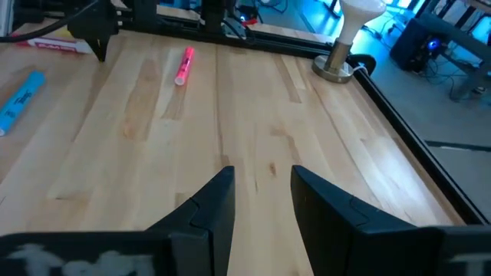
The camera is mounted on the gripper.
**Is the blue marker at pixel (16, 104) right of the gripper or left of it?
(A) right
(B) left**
B

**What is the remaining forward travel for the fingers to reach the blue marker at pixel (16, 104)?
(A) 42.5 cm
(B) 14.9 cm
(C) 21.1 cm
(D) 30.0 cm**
C

